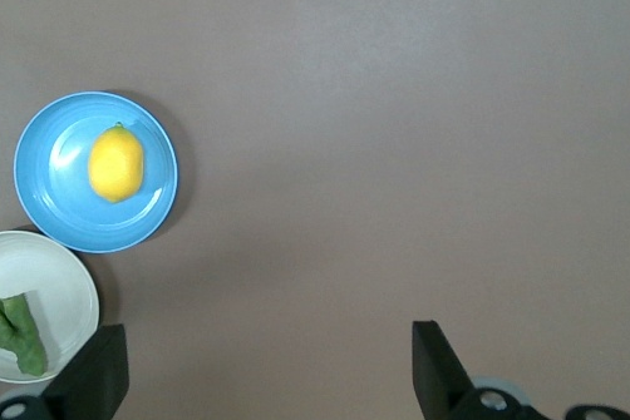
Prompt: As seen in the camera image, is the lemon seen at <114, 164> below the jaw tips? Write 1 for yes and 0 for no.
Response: 0

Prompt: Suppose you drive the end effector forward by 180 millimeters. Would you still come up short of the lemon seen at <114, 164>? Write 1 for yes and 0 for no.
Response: 1

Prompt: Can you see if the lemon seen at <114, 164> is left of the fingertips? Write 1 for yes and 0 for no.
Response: 1

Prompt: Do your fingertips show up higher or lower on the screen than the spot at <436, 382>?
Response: higher

